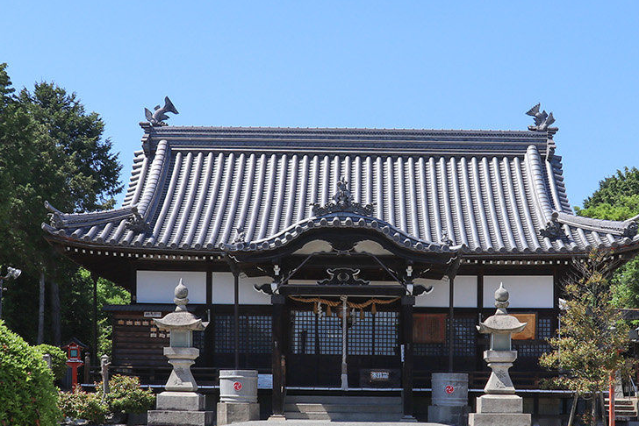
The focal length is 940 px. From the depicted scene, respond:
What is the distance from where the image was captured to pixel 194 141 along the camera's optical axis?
2799cm

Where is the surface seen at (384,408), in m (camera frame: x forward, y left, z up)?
(22.22, -1.56, -4.65)

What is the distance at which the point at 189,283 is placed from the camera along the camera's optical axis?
23435 millimetres

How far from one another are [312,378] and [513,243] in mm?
6034

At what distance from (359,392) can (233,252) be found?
15.5ft

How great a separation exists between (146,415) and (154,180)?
8615mm

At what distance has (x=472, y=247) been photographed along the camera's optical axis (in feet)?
73.8

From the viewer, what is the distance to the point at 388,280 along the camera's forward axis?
23105mm

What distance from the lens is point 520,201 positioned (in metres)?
25.5

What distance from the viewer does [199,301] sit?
23.4 metres

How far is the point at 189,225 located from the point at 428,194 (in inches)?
265

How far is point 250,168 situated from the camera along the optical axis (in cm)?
2724

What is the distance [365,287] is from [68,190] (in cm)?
2108

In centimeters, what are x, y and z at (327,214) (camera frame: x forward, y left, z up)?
(2192, -21, -3)

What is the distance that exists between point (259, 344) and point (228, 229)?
3.14 meters

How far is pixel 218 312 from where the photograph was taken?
2336 cm

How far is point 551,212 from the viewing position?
23744mm

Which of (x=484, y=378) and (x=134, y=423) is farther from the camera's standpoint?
(x=484, y=378)

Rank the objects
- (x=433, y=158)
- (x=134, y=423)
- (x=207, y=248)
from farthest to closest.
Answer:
(x=433, y=158) → (x=207, y=248) → (x=134, y=423)

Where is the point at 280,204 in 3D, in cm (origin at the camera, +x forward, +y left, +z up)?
(2569, 105, 22)

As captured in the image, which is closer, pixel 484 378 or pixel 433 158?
pixel 484 378

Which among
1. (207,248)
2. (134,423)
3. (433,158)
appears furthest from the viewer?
(433,158)
